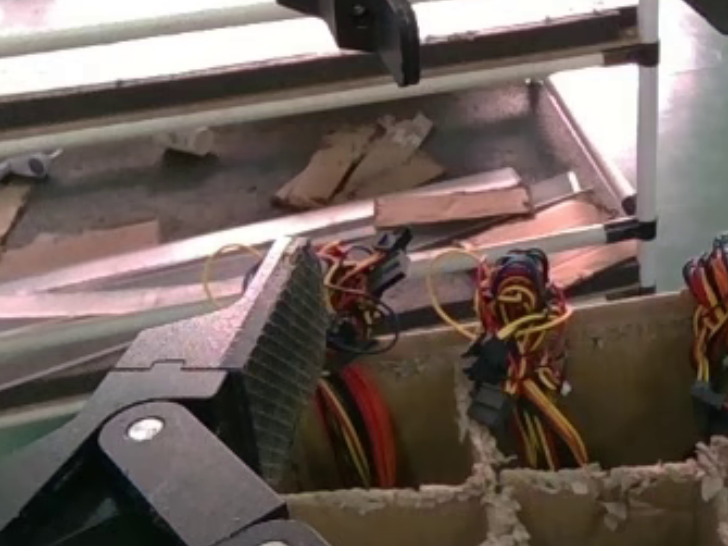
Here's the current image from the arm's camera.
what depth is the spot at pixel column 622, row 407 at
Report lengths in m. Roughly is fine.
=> About 0.5 m.
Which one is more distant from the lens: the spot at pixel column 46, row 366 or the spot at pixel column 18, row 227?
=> the spot at pixel column 18, row 227
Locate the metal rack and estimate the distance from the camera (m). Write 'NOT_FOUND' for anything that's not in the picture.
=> column 131, row 116, 1.1 m
